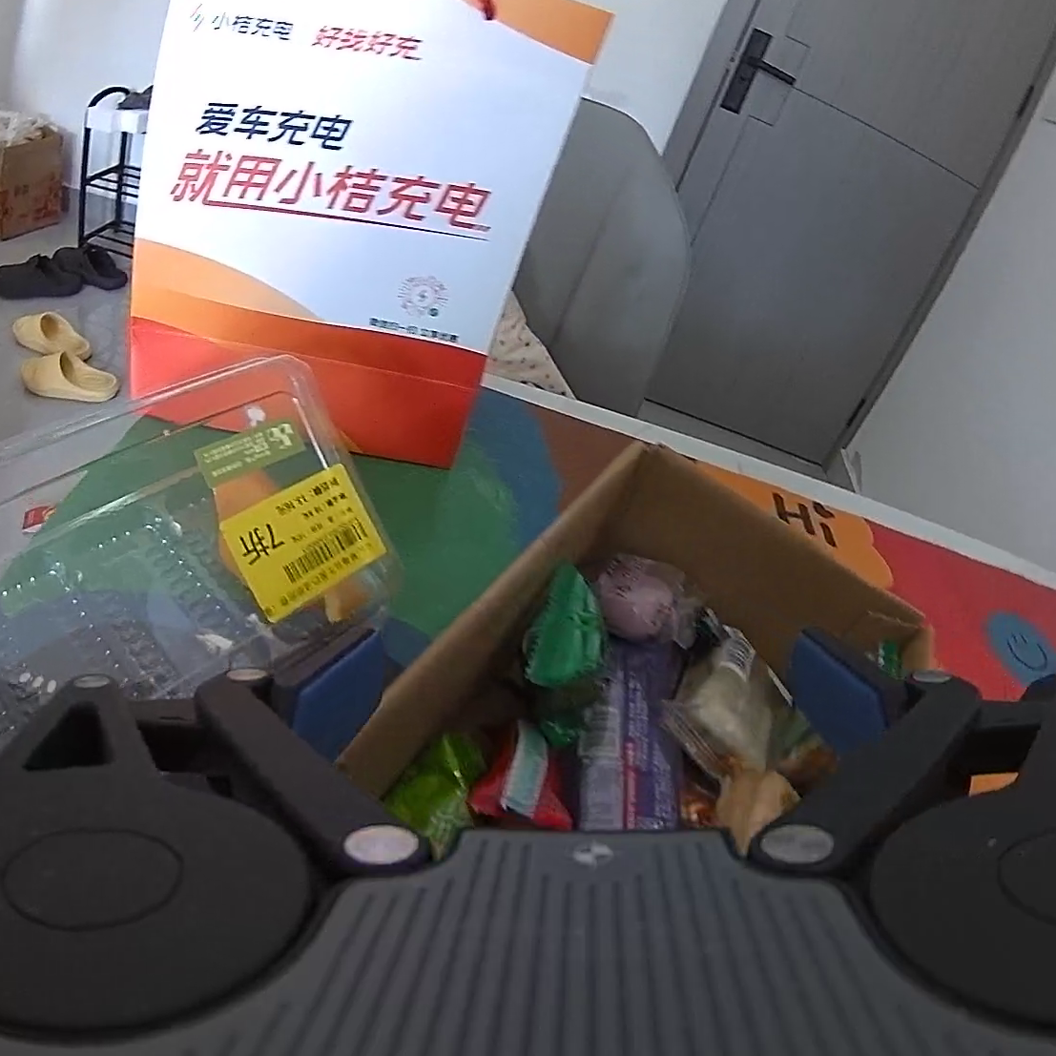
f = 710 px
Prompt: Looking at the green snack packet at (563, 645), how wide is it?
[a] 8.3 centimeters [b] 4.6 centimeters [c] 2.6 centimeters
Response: c

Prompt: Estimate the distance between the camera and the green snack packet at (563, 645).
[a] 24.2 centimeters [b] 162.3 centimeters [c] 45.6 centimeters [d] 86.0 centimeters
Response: a

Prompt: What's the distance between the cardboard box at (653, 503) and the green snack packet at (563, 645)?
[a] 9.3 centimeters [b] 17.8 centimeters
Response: a

